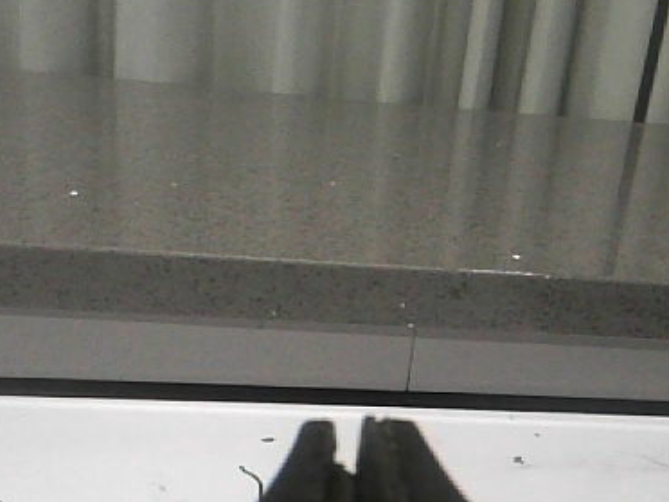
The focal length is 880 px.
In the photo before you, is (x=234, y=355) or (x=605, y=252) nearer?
(x=234, y=355)

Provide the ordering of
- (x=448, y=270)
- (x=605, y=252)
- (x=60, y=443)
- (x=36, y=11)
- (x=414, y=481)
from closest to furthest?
(x=414, y=481), (x=60, y=443), (x=448, y=270), (x=605, y=252), (x=36, y=11)

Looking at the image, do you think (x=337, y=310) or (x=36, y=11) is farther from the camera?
(x=36, y=11)

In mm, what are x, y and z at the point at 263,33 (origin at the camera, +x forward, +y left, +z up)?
(1052, 83, 255)

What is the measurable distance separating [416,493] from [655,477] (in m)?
0.46

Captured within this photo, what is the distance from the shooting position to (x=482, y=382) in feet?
1.86

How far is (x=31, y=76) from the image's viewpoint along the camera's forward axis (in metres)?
1.05

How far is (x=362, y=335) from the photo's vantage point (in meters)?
0.55

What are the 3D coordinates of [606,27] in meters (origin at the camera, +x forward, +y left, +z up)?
(1.054, -0.324, 0.265)

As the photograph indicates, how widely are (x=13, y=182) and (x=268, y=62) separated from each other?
1.631 ft

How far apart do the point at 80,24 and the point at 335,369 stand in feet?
2.18

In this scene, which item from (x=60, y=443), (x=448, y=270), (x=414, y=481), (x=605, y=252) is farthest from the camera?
(x=605, y=252)

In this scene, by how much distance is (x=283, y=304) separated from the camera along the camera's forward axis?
1.736 feet

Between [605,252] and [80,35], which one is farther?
[80,35]

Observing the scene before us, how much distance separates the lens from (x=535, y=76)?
3.502 ft

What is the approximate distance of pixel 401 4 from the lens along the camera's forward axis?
1.01 m

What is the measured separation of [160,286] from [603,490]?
10.95 inches

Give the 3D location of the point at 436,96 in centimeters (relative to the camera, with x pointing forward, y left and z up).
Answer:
(109.0, -12.5, 19.0)

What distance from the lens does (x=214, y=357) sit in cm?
54.7

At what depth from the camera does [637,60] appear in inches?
41.38

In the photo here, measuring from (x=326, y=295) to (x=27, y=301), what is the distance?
0.17m

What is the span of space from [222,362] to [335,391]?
7.5cm

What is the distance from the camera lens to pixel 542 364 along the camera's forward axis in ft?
1.86
